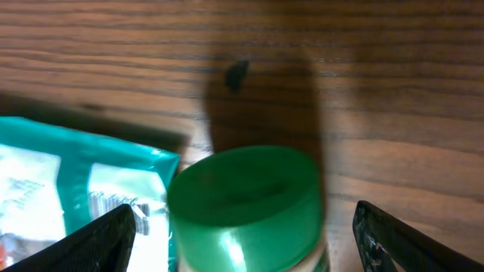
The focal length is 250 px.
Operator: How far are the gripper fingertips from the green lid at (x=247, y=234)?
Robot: It's 7 mm.
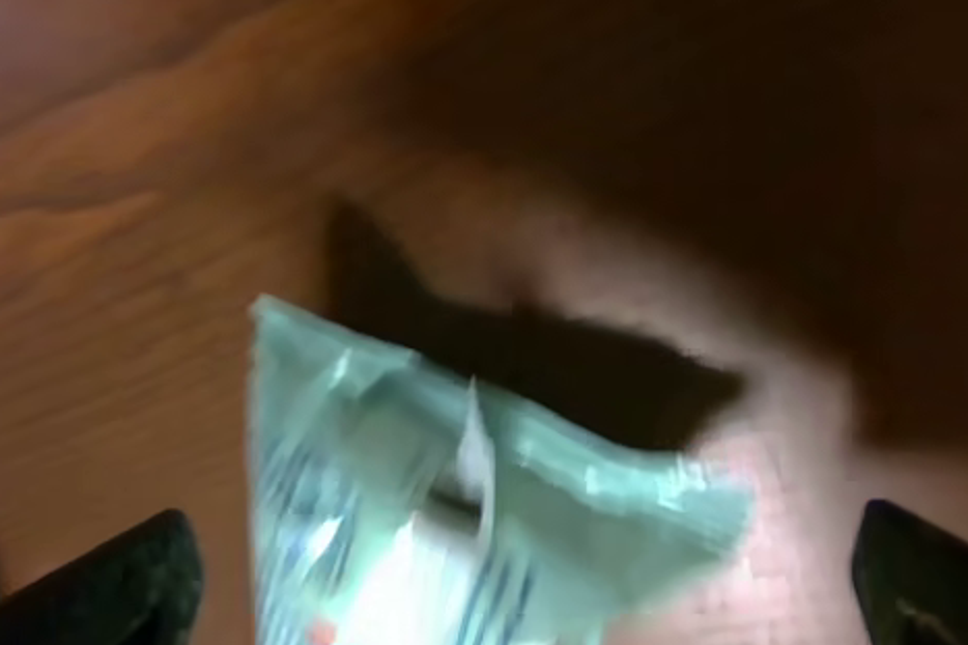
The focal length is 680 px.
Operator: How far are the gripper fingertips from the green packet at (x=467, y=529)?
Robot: It's 11 mm.
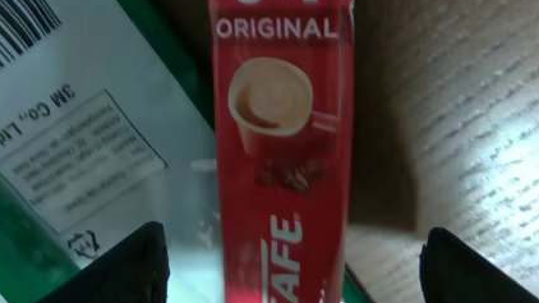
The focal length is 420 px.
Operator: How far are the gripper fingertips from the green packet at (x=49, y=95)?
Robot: It's 64 mm.
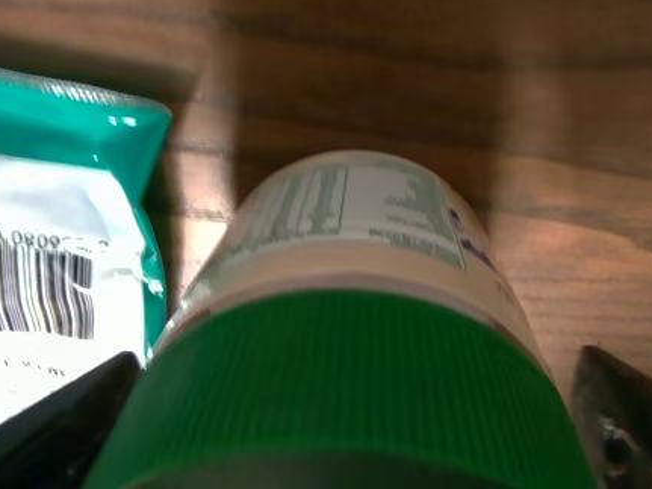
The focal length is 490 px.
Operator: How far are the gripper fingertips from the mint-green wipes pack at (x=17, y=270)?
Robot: It's 85 mm.
